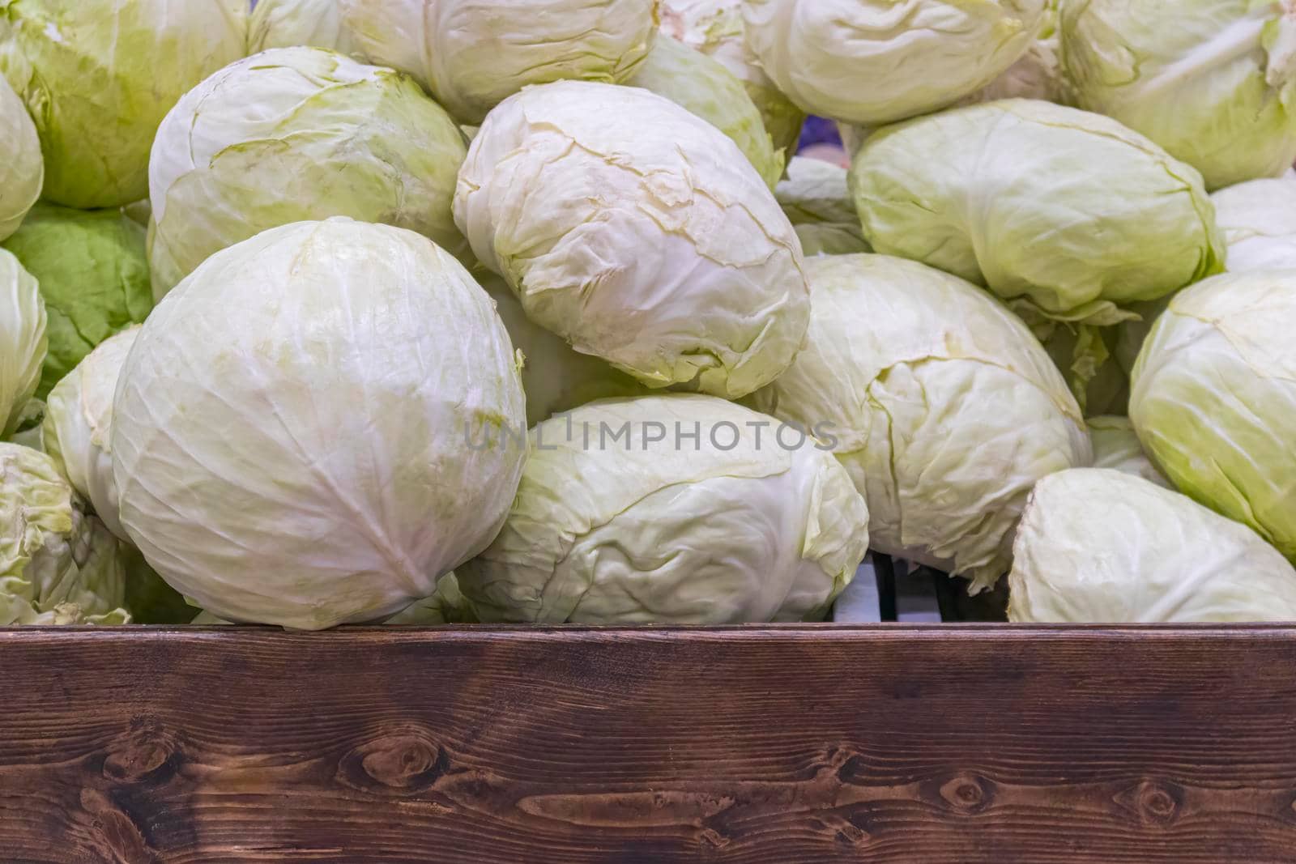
**Question:** Could you tell me how long the green cabbage at 671,522 is in the real world? Round it. Tell me briefly.
**Answer:** 0.20 m.

**Question:** Work out how far the green cabbage at 671,522 is from the camera's viewpoint. Round it. Tell me briefly.
**Answer:** Maybe 0.72 m.

